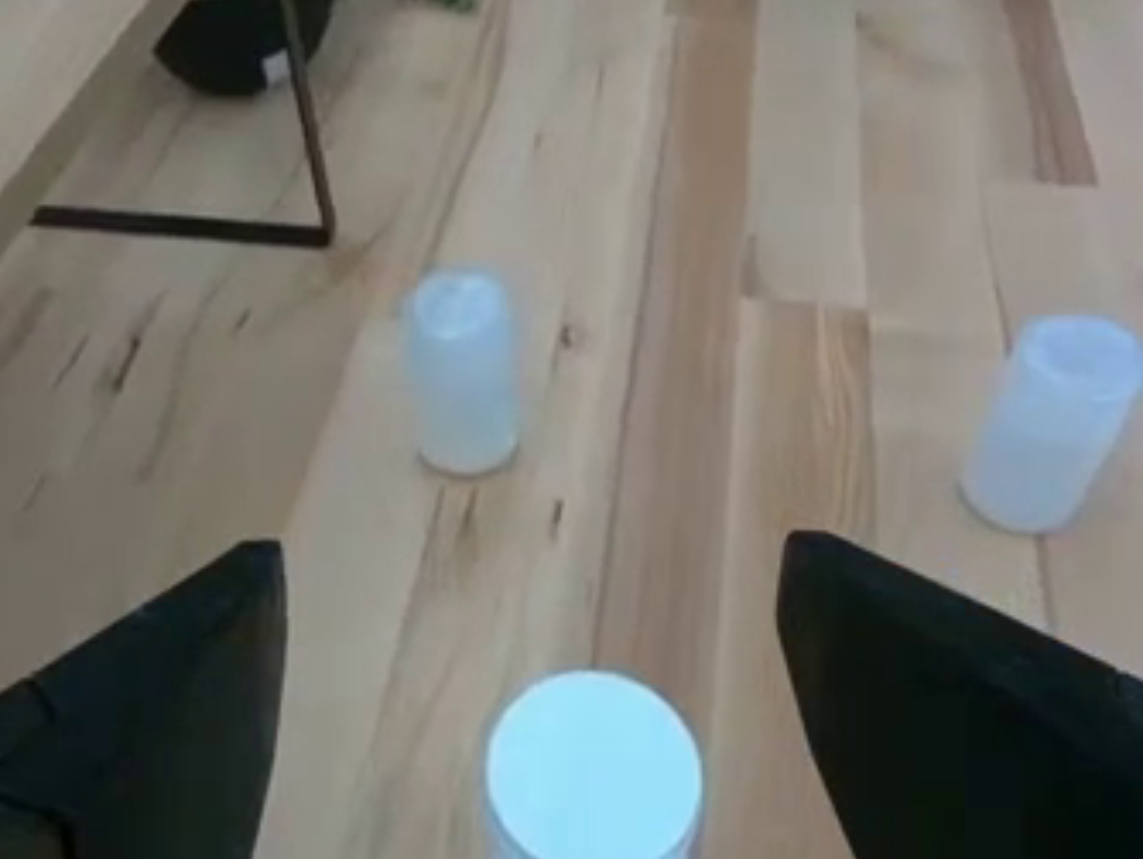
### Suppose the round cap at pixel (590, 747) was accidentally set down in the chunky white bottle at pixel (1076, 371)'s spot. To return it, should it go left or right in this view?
Left

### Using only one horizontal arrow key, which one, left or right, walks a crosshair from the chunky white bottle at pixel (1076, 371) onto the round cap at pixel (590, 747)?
Left

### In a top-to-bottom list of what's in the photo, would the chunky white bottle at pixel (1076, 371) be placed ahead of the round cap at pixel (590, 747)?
Yes

